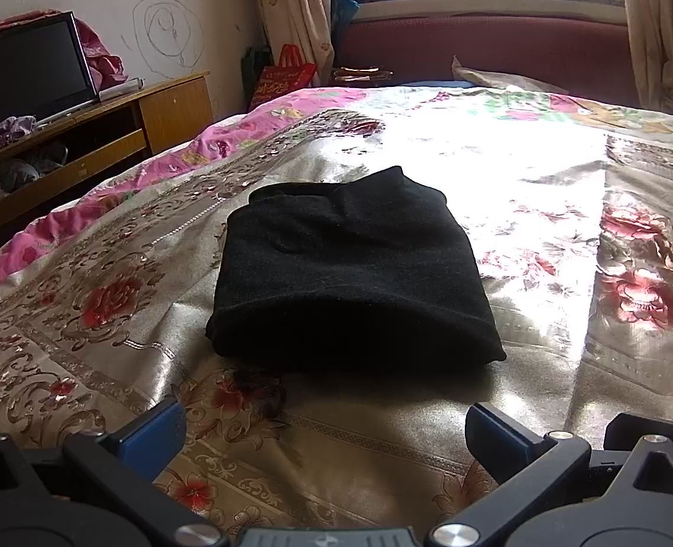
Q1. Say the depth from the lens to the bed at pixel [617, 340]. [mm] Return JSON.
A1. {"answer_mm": 291}

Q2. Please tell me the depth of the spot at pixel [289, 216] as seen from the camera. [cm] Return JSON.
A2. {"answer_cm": 39.6}

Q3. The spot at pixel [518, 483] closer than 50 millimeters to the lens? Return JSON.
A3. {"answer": false}

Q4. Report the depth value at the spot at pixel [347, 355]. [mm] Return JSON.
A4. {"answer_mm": 290}

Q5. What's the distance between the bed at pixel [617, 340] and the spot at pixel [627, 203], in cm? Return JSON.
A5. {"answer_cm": 30.7}

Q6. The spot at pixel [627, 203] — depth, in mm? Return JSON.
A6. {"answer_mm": 497}

